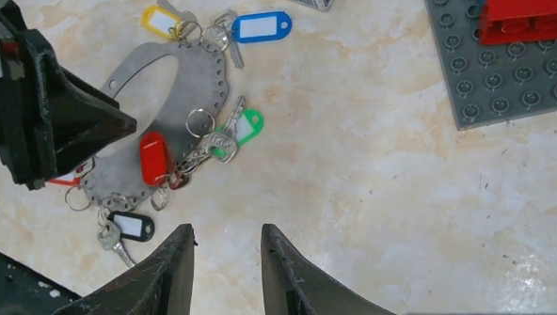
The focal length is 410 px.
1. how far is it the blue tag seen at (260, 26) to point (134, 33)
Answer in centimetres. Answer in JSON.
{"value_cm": 12.4}
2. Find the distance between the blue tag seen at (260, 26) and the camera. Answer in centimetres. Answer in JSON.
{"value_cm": 32.6}
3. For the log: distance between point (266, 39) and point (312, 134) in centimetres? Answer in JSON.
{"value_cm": 8.7}
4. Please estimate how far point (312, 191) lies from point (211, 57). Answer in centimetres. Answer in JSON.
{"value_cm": 13.9}
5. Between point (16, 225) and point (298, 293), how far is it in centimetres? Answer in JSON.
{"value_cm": 38.4}
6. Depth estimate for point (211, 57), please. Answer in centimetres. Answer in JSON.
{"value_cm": 33.4}
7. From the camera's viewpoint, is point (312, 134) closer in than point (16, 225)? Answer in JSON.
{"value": true}
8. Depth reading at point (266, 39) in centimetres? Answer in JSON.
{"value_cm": 32.4}
